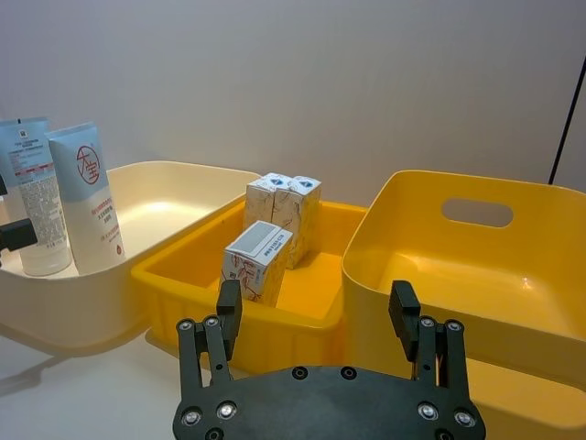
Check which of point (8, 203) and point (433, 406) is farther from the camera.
point (8, 203)
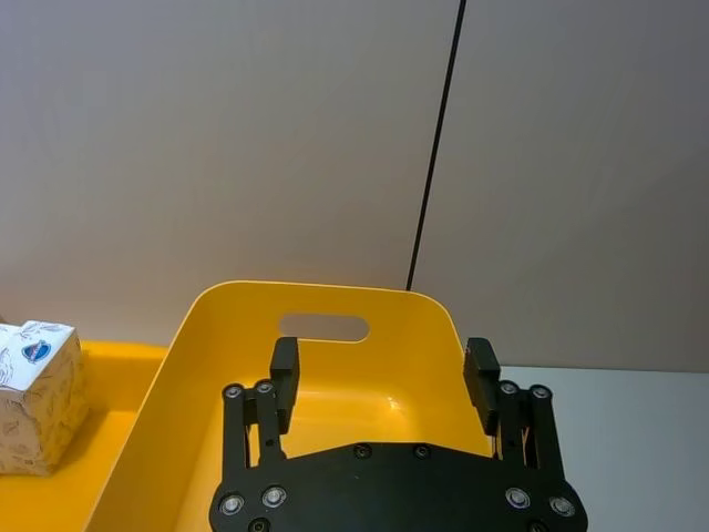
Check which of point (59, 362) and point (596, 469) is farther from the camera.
point (596, 469)
